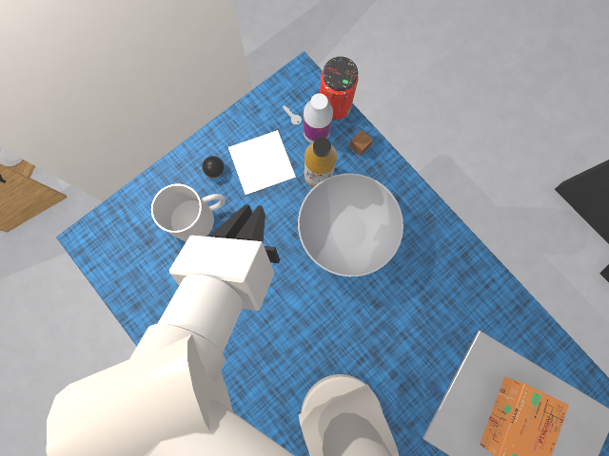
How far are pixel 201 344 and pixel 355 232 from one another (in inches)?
18.60

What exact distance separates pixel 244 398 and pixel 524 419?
1.505 feet

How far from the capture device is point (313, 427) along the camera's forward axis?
59.5 centimetres

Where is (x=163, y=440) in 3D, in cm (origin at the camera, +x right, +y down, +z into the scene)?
(-10.8, 16.3, 31.3)

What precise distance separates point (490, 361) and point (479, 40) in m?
1.706

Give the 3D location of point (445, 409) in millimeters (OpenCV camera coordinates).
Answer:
(234, 302, 677)

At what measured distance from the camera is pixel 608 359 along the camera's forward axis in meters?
1.631

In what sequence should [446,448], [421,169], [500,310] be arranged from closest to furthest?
[446,448] → [500,310] → [421,169]

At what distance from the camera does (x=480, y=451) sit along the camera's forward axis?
666 millimetres

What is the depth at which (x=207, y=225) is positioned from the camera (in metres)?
0.765

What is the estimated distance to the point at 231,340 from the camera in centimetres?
75.9

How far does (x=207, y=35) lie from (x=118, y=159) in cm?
46.6

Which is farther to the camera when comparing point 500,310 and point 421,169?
point 421,169

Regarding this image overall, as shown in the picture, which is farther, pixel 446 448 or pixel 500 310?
pixel 500 310

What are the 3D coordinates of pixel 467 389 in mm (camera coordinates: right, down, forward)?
(273, 270, 684)

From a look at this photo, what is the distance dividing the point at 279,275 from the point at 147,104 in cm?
68.9

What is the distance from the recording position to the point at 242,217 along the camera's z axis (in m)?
0.516

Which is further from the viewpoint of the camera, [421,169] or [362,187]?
[421,169]

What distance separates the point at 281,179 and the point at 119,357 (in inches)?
47.98

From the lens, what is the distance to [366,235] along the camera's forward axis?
0.795 meters

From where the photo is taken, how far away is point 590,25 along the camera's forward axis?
1919 millimetres

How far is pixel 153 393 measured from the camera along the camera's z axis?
1.058 ft

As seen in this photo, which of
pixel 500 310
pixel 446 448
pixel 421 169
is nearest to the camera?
pixel 446 448
